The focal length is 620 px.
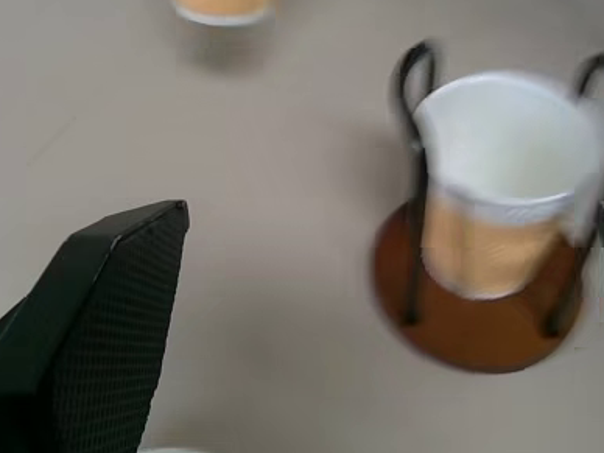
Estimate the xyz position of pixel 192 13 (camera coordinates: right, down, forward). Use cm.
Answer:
(-6.2, -12.0, 33.9)

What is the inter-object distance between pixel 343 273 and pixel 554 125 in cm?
12.8

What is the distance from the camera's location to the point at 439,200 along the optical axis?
0.836 feet

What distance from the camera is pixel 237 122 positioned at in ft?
1.29

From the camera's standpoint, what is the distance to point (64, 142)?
1.311 ft

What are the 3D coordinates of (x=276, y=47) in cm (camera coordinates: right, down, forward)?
(-1.8, -12.8, 43.0)

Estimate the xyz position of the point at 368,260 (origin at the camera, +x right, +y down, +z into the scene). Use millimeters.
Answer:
(35, 18, 325)

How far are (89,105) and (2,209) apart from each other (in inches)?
3.64

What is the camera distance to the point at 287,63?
42.0cm

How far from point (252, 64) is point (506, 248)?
0.779 ft

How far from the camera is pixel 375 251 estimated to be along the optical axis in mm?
319

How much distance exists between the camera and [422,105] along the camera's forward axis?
26.2 centimetres

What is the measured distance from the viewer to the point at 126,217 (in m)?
0.09

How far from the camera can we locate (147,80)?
0.42 metres

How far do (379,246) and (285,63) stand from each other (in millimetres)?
167

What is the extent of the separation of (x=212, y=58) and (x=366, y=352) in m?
0.24

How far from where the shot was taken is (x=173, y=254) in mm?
99
